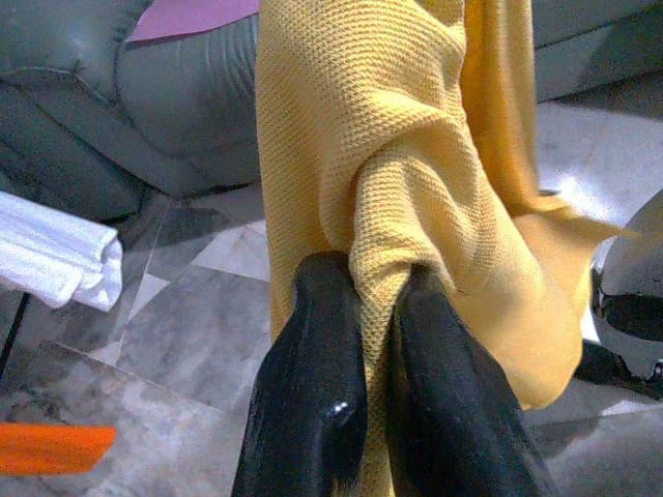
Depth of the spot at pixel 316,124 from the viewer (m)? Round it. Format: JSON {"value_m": 0.08}
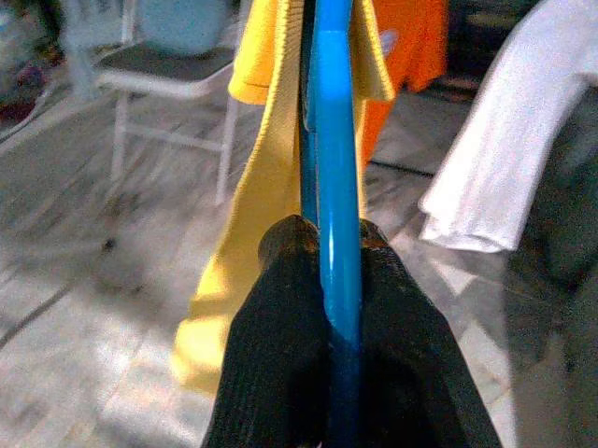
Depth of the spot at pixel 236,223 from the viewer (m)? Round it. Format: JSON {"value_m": 0.12}
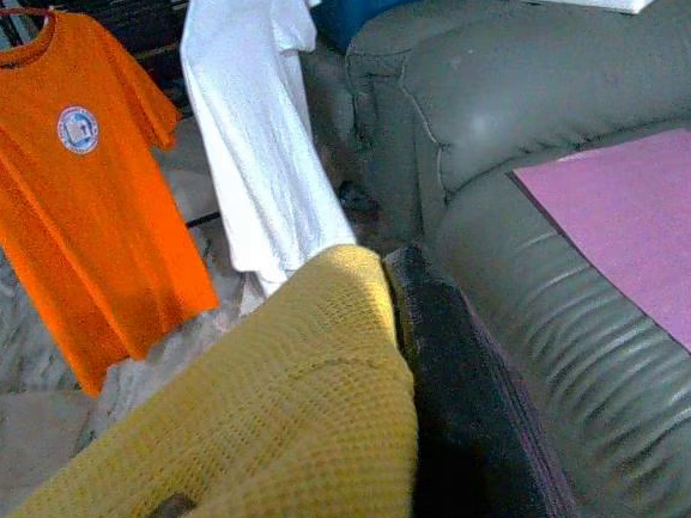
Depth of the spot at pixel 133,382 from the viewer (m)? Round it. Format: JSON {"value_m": 1.01}
